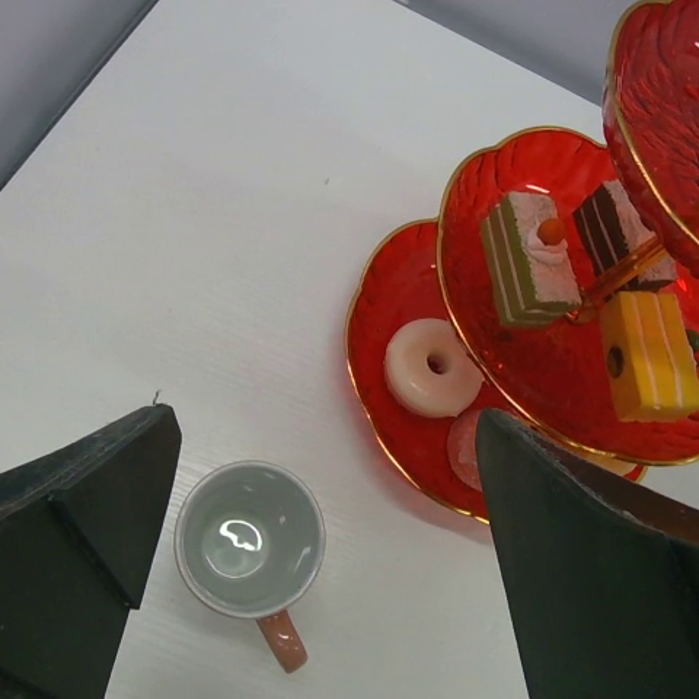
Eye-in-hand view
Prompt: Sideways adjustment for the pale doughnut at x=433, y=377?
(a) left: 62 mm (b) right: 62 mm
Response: b

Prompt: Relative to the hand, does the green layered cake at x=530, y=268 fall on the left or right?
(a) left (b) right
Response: b

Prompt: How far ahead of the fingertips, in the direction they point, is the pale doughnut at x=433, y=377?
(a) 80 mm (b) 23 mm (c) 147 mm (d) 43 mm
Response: c

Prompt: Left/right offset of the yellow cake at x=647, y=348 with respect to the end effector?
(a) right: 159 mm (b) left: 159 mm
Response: a

